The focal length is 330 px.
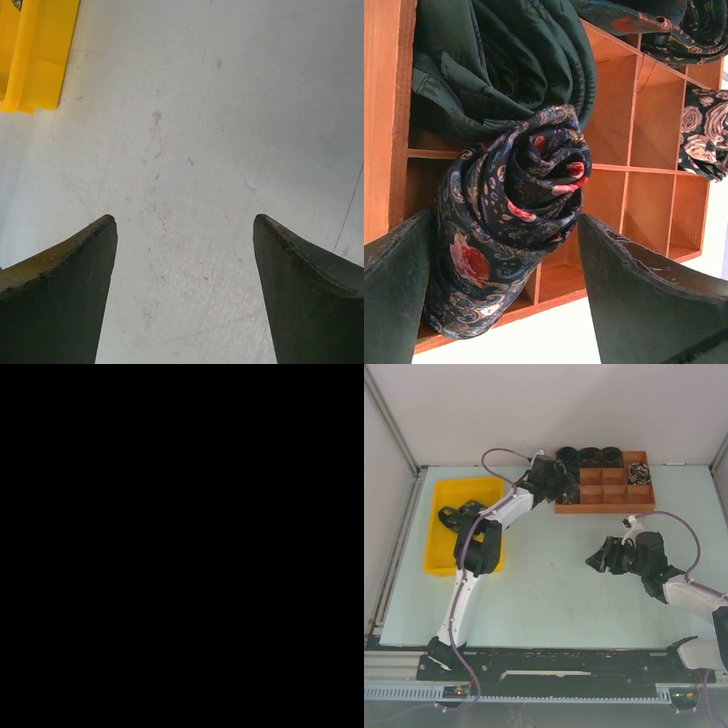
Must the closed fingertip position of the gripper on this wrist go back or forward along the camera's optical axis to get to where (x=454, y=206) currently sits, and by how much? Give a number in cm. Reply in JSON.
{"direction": "back", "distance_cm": 3.6}

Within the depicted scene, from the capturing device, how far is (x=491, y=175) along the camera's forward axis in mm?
105

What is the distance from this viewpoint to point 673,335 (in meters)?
0.069

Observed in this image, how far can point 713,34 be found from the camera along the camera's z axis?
25.7 centimetres

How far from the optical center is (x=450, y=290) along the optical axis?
126 millimetres

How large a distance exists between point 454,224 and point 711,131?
10.22 inches

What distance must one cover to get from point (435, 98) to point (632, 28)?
0.466ft

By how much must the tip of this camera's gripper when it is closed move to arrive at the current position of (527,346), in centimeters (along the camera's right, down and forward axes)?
(0.5, 11.2, 10.8)

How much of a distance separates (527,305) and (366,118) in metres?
0.130

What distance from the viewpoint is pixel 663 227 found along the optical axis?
0.316 meters

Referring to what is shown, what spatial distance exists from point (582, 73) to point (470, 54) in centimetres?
5.7

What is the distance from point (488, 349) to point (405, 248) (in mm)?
151

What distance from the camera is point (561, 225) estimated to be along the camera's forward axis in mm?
113

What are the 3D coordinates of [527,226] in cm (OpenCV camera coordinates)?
(-0.6, 1.5, 10.7)

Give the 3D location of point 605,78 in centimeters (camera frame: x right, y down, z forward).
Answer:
(4.4, -7.9, 25.6)

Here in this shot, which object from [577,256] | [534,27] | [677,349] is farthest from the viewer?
[577,256]

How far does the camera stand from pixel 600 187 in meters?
0.258

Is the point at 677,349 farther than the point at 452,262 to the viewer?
No

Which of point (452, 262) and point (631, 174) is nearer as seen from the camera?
point (452, 262)

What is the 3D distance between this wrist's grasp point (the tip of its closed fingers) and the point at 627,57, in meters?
0.167

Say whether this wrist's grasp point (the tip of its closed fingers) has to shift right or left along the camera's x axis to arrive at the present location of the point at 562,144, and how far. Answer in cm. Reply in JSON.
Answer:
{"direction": "right", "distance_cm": 2.6}

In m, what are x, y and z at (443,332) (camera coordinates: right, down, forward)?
(-0.046, 0.067, 0.141)

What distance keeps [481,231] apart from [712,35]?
242 millimetres

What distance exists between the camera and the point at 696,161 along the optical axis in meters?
0.332

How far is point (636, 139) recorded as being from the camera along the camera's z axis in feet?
1.074

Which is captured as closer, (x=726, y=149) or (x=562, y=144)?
(x=562, y=144)

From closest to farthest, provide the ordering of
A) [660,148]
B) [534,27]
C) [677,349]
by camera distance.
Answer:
[677,349], [534,27], [660,148]
